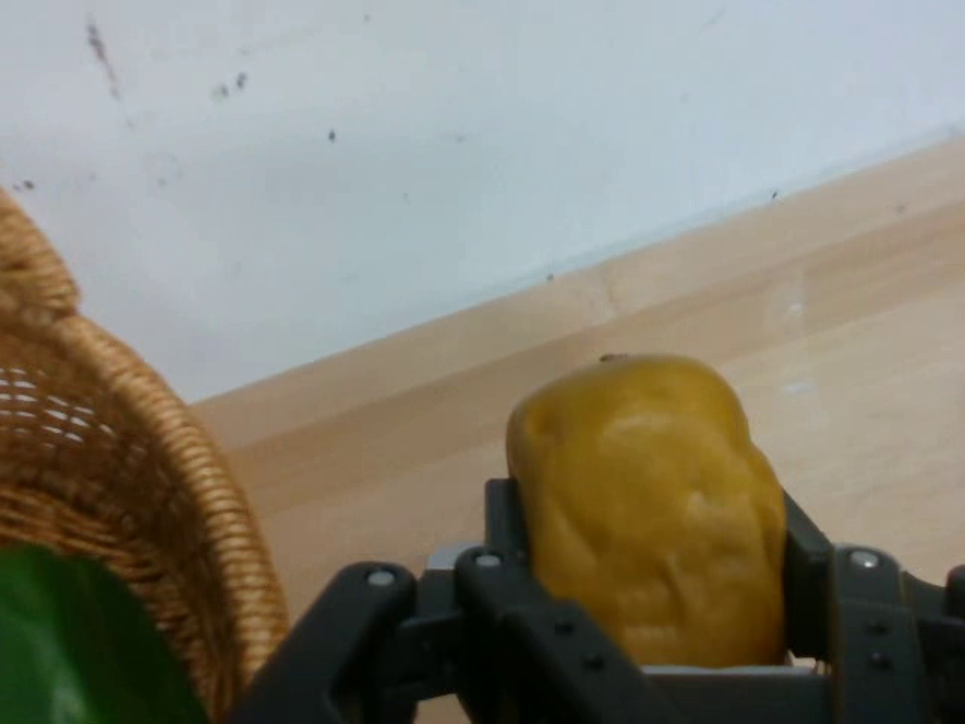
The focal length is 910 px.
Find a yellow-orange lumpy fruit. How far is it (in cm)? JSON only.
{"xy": [649, 504], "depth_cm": 14.7}
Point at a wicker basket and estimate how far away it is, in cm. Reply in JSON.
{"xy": [119, 498], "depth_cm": 26.5}
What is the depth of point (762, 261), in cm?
28.7
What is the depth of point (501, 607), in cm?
11.9
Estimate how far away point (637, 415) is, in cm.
15.5
